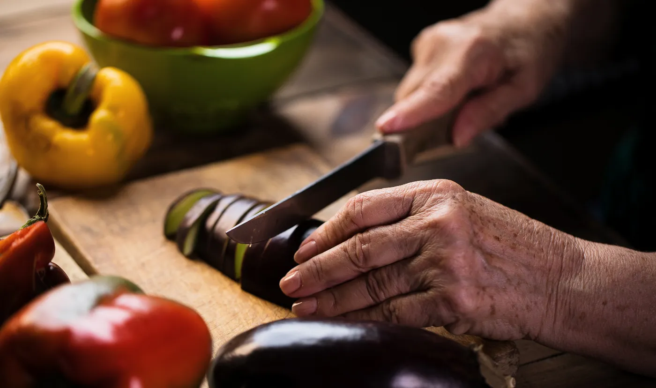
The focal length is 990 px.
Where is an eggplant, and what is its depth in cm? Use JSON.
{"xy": [273, 263], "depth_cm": 52.5}
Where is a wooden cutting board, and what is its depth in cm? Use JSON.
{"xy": [180, 276], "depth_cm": 55.2}
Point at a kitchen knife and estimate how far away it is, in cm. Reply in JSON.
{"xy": [346, 178], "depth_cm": 57.8}
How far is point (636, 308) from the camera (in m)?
0.494
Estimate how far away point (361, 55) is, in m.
0.808
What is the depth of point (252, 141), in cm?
69.5
